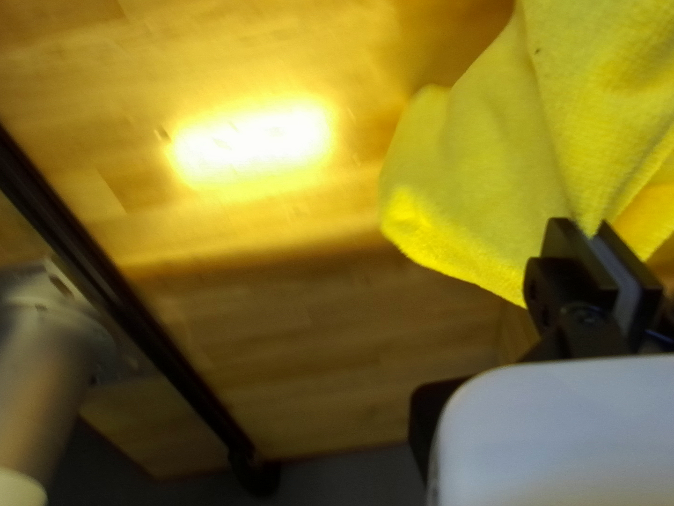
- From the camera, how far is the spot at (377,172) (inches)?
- It's 15.6 inches away.
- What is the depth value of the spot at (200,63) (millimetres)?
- Roughly 338 millimetres.
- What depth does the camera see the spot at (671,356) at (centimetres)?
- 7.5 centimetres.
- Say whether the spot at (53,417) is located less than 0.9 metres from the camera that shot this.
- Yes.
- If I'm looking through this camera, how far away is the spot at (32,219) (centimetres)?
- Somewhere near 39.6 centimetres.
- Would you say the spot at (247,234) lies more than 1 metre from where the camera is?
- No.
